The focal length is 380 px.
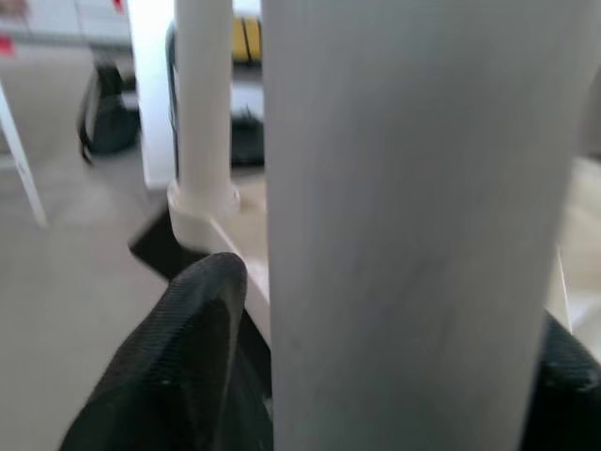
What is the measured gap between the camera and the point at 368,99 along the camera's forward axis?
4.8 cm

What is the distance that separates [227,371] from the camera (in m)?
0.08

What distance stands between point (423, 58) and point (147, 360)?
0.06 meters

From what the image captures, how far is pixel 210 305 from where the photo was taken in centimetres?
7.0

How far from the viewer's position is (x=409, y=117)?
0.05 metres

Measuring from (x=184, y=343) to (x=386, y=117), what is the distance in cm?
4.7

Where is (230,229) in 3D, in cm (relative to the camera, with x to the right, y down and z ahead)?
(-5.4, 0.5, 28.4)

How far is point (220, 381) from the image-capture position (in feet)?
0.23

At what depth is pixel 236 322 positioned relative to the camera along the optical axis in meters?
0.08

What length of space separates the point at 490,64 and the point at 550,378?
4.8cm

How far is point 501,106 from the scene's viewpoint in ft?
0.15

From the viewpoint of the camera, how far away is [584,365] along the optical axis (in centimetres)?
5.9

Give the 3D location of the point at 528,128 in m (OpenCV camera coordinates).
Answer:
(0.027, -0.011, 0.046)

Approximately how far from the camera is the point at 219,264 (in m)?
0.08

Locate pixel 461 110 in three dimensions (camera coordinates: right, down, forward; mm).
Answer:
(19, -14, 46)
